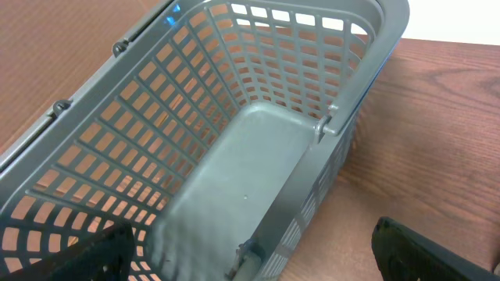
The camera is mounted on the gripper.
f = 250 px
the grey basket located at <191, 147> distance from fingertips ... 38.9cm.
